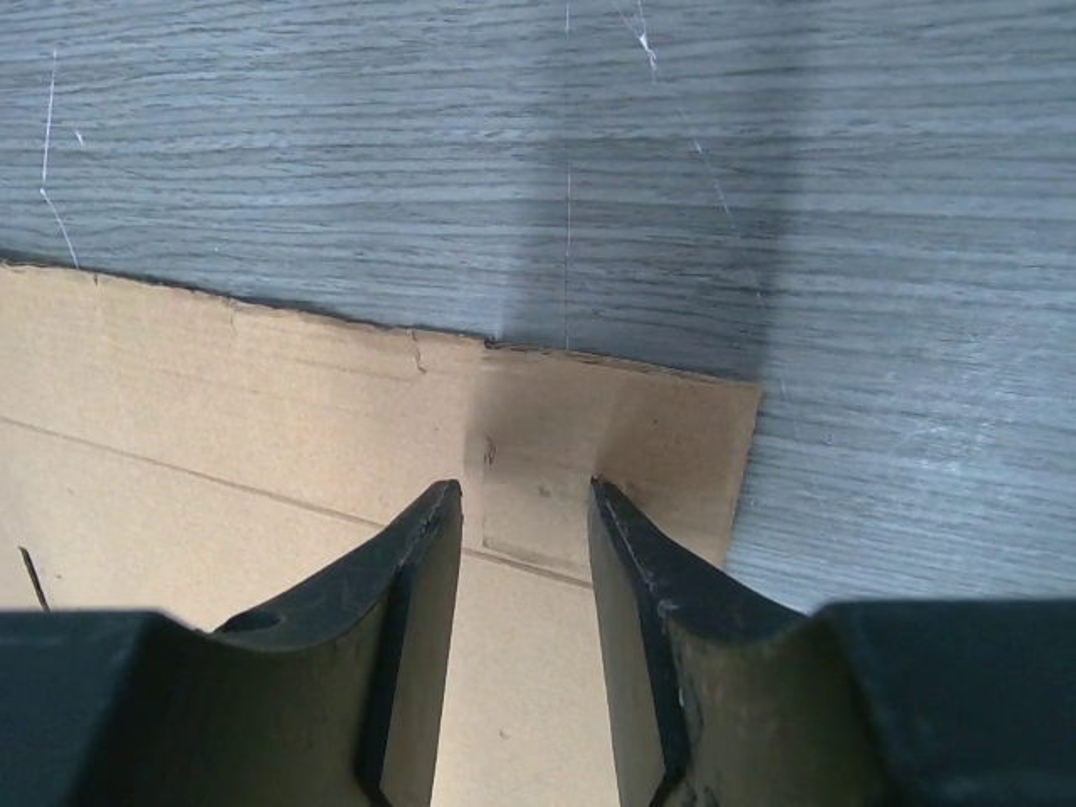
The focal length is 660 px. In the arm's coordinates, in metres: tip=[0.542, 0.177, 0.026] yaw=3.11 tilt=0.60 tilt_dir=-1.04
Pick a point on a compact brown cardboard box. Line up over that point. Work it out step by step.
Compact brown cardboard box: pixel (204, 446)
Going straight down, the gripper lands at: (530, 475)
Error right in the picture ≈ -0.102 m
Error up in the picture ≈ -0.008 m (as if seen from straight overhead; perspective puts the point's pixel above the landing spot)
Picture right, in the arm's axes = (cos(yaw), sin(yaw)) = (cos(3.11), sin(3.11)) = (-1.000, 0.032)
Picture up, in the arm's axes = (-sin(yaw), cos(yaw)) = (-0.032, -1.000)
Move = error right · picture right + error up · picture up = -0.102 · (-1.000, 0.032) + (-0.008) · (-0.032, -1.000) = (0.102, 0.005) m
Goal = tip + move = (0.542, 0.177) + (0.102, 0.005) = (0.644, 0.182) m
Distance to move = √(0.102² + 0.005²) = 0.102 m
Already lined up (within 0.02 m)? 0.102 ≥ 0.02, so no
